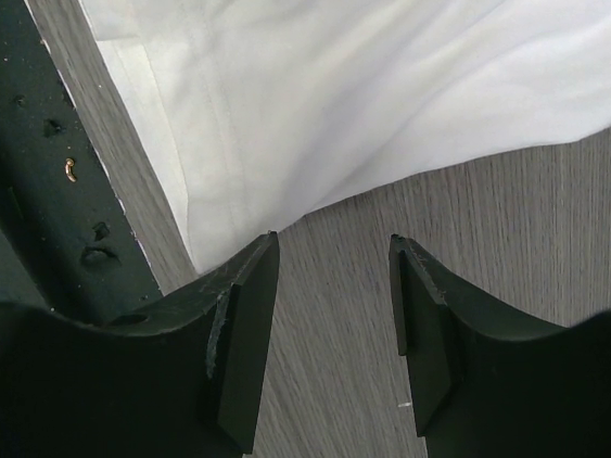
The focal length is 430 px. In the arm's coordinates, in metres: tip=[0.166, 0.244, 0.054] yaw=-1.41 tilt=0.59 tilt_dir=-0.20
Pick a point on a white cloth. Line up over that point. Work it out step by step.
White cloth: pixel (294, 73)
Spot straight below the gripper: (318, 213)
Gap right in the image ≈ -0.009 m
Gap up in the image ≈ 0.057 m
Image right, in the arm's axes = (cos(yaw), sin(yaw)) = (cos(-1.41), sin(-1.41)) = (0.160, -0.987)
Image up, in the arm's axes = (-sin(yaw), cos(yaw)) = (0.987, 0.160)
Move = gap right * image right + gap up * image up = -0.009 * (0.160, -0.987) + 0.057 * (0.987, 0.160) = (0.055, 0.018) m
Target = tip + move = (0.166, 0.244) + (0.055, 0.018) = (0.221, 0.262) m
Length of the move = sqrt(0.055^2 + 0.018^2) = 0.058 m
Already lined up (within 0.02 m)? 0.058 >= 0.02, so no
